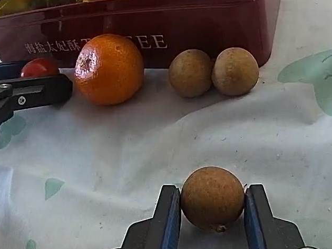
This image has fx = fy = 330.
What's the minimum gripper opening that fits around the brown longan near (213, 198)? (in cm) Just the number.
2.2
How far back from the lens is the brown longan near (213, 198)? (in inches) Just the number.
4.3
